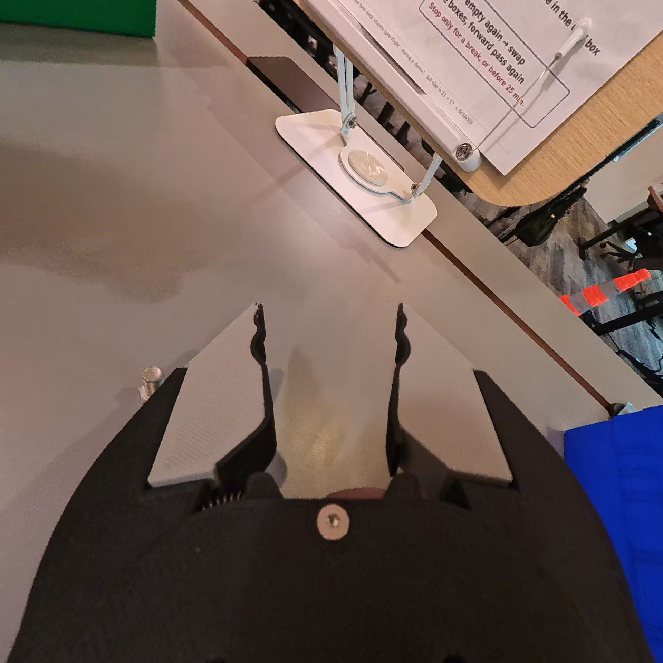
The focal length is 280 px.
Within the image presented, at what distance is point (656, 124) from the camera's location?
3.459 ft

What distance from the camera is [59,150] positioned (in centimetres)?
20.5

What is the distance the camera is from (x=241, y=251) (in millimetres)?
239

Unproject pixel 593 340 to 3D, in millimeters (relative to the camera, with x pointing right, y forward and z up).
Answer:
(467, 496, -16)

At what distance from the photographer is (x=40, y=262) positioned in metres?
0.169

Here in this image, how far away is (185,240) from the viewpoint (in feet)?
0.719

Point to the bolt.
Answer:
(150,382)

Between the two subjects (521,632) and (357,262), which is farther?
(357,262)

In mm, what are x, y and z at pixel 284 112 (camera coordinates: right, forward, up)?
(-62, 364, 286)

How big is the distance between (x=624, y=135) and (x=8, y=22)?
0.494 meters

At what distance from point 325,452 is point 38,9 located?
43.6cm

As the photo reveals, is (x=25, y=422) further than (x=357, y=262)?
No

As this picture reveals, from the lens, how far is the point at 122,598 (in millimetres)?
41

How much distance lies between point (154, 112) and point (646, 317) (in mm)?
3127

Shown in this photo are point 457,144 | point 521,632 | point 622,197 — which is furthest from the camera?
point 622,197

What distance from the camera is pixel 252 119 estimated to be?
327mm

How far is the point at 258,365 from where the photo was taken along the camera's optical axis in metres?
0.091

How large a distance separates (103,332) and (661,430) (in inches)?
17.65
